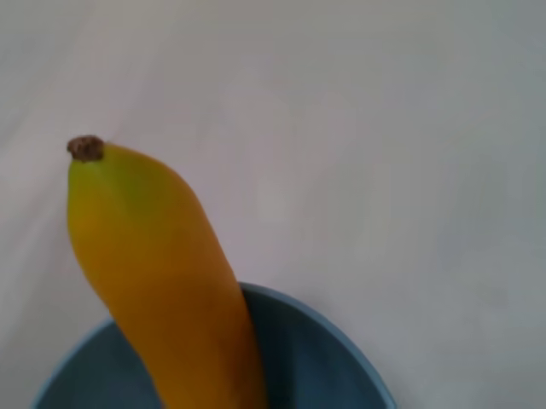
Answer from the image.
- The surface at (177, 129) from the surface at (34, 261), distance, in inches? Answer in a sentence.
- The surface at (34, 261) lies at a distance from the surface at (177, 129) of about 4.3 in.
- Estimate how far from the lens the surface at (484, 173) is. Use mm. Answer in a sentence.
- The range from the camera to the surface at (484, 173) is 257 mm.
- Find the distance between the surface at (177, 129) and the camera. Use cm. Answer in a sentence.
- Along the camera's viewing axis, the surface at (177, 129) is 31.2 cm out.
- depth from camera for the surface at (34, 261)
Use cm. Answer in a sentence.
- The distance from the camera to the surface at (34, 261) is 29.0 cm.
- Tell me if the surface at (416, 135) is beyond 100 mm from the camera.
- Yes
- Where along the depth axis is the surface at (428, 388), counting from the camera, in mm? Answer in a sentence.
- Seen from the camera, the surface at (428, 388) lies at a depth of 218 mm.
